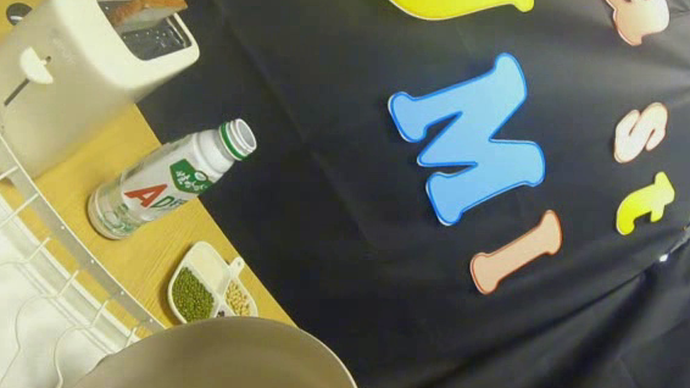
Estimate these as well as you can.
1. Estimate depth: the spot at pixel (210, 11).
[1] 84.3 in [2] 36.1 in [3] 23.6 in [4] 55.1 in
[3]
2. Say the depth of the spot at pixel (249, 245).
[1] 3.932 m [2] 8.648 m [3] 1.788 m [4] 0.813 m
[4]
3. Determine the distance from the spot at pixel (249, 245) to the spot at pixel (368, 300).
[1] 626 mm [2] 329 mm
[2]
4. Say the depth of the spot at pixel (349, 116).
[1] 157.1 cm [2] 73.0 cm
[2]
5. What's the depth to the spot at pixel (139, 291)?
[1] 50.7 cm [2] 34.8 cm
[2]
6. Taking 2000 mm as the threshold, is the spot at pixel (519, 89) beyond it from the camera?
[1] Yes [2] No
[2]
